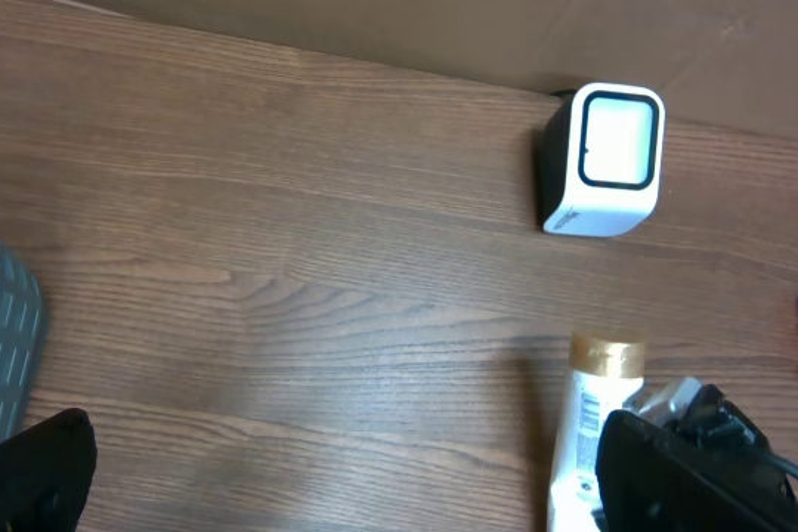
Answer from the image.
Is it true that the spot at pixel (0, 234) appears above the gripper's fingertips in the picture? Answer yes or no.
yes
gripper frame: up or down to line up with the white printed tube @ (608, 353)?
down
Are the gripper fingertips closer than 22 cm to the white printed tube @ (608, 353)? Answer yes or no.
no
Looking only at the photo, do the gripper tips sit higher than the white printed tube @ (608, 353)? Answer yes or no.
no
